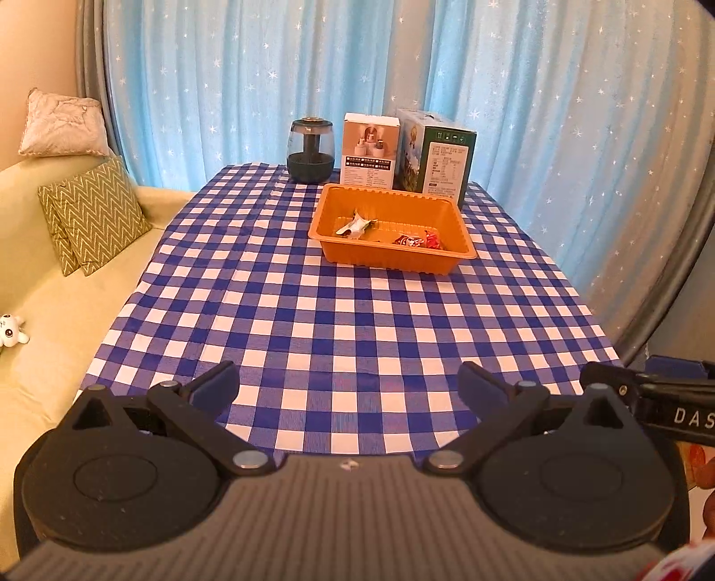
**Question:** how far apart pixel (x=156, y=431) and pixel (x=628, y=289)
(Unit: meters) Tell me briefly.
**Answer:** Somewhere around 1.551 m.

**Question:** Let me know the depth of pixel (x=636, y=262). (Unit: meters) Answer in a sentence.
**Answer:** I'd estimate 0.973 m.

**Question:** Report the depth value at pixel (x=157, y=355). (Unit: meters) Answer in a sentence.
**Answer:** The camera is 0.381 m from pixel (x=157, y=355).

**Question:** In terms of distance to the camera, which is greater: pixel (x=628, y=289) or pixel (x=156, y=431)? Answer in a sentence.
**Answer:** Pixel (x=628, y=289), it's more distant.

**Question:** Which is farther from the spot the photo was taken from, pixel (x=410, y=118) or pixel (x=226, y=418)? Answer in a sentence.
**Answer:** Pixel (x=410, y=118), it's more distant.

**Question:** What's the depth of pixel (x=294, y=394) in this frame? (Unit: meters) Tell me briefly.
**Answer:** Roughly 0.366 m.

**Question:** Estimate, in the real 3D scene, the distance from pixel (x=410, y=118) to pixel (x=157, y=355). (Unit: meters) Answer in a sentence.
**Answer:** The distance is about 0.737 m.

